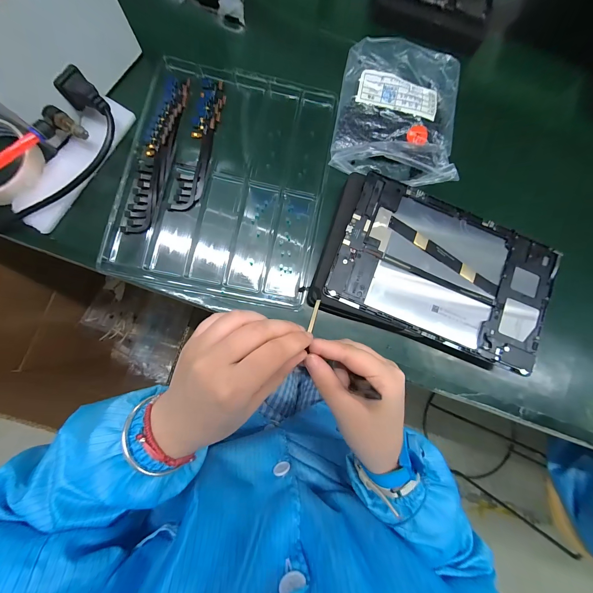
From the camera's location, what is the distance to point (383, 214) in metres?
0.280

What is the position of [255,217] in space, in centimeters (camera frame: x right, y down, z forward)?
(-4.7, -8.9, 29.2)

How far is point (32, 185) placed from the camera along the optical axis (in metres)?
0.264

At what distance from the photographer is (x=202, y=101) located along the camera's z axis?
29.7 centimetres

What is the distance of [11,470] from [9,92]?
322 mm

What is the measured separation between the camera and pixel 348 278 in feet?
0.871

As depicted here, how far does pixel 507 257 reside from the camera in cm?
28.7

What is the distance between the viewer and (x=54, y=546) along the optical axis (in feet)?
0.566

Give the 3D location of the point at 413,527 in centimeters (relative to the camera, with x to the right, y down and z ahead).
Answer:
(9.7, 19.2, 21.4)

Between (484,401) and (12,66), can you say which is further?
(484,401)

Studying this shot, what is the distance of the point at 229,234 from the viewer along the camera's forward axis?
285mm

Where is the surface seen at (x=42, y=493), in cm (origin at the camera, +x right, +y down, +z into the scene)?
(-19.8, 15.3, 19.9)

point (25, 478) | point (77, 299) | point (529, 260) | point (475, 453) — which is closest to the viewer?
point (25, 478)

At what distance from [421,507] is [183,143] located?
0.425 m

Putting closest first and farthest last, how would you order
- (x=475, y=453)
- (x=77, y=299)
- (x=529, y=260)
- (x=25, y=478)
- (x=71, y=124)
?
(x=25, y=478) < (x=71, y=124) < (x=529, y=260) < (x=77, y=299) < (x=475, y=453)

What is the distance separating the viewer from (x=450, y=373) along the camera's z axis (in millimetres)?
294

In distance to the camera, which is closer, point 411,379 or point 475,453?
point 411,379

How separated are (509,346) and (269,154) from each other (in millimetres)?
341

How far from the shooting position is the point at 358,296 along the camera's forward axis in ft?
0.866

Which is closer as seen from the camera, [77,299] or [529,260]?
[529,260]

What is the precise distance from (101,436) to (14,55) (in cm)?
31.9

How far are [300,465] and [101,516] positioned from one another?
20.7cm

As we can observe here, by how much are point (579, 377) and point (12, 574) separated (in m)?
0.538
